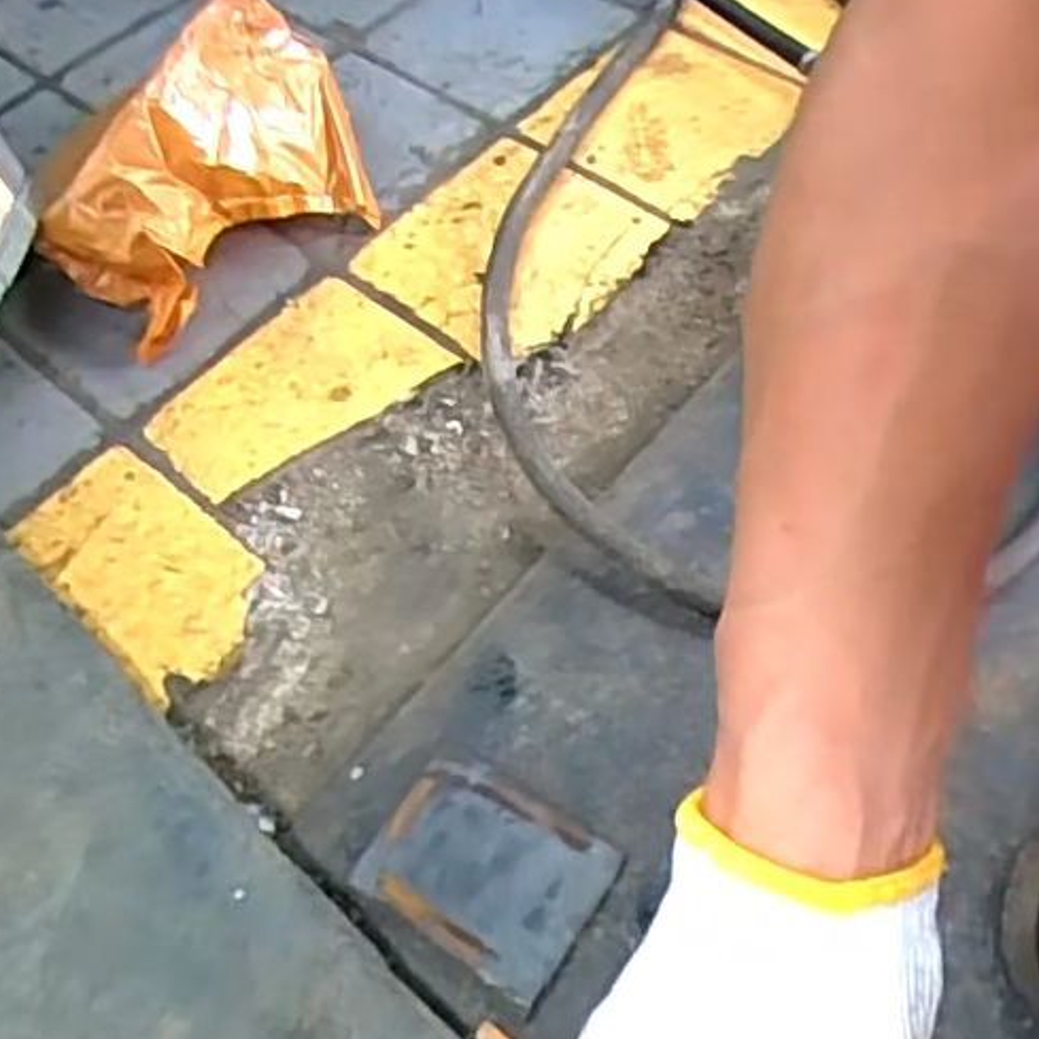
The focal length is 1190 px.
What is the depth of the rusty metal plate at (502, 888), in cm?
51.2
